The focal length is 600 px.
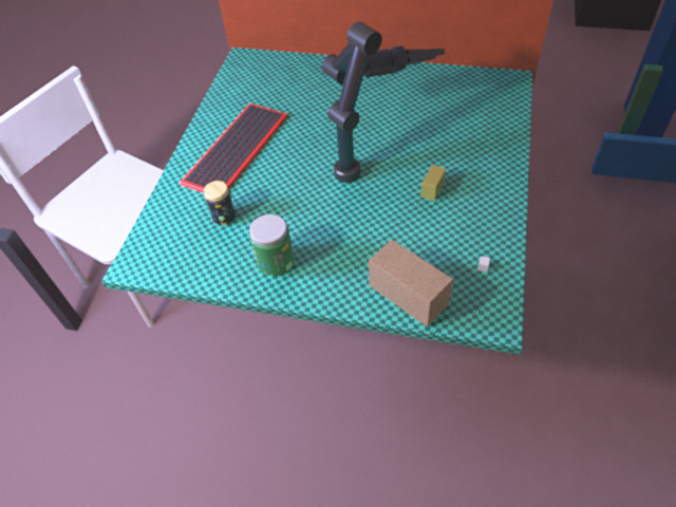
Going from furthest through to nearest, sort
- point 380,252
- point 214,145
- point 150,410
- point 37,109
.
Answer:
1. point 150,410
2. point 37,109
3. point 214,145
4. point 380,252

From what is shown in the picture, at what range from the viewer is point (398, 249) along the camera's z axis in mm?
1302

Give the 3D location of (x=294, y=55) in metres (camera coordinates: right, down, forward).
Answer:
(-0.142, -0.644, 1.940)

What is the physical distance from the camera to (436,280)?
1247mm

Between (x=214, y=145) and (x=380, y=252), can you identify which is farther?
(x=214, y=145)

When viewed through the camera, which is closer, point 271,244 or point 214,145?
point 271,244

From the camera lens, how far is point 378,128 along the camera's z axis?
5.567ft

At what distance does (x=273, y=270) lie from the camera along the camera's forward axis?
137.5cm

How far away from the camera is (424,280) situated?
124.8cm

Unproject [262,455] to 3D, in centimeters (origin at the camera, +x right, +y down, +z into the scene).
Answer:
(-26.2, 70.2, 207.1)

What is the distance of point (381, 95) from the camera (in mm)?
1786

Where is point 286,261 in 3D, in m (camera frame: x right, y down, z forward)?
(-0.118, 0.018, 1.370)

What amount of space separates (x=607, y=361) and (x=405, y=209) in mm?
1207

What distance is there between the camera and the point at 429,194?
1.504 m

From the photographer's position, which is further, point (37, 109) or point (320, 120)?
point (37, 109)

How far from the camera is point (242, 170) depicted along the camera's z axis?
1.611 m

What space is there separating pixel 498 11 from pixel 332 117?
64.8cm

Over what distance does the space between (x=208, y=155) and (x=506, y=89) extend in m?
0.893

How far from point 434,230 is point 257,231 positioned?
17.17 inches

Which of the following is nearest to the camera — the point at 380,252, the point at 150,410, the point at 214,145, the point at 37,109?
the point at 380,252

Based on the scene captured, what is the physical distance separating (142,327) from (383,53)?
1535 millimetres

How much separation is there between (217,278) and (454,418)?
1.125 meters

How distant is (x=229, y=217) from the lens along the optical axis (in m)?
1.486
